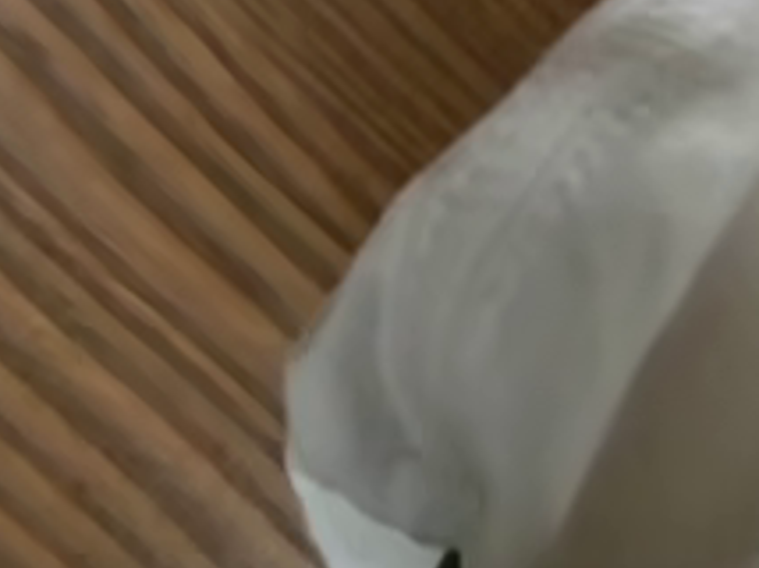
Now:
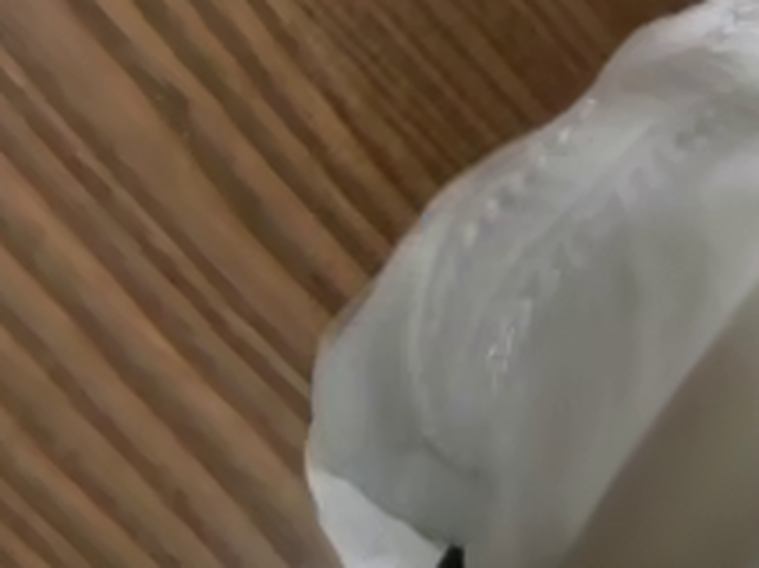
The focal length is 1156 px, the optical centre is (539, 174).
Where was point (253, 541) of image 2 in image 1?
[167, 531]
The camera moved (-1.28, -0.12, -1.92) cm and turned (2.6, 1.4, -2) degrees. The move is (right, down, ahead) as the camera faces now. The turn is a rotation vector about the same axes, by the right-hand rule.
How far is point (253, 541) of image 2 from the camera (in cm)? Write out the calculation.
Same point in image 1: (167, 531)
Lens distortion: small
Corrected for the turn = (167, 531) rotated by (-2.6, -1.4, 2) degrees = (116, 578)
Shift in x = 116 - 253 = -137 px
Pixels from centre = 116 - 539 = -423 px
Depth = (focal length × move right - pixels from centre × move ahead) / shift = (1156 × (-1.28) - (-423) × (-1.92)) / (-137) = (-1479.68 - 812.16) / (-137) = -2291.84 / (-137) = 16.7 cm
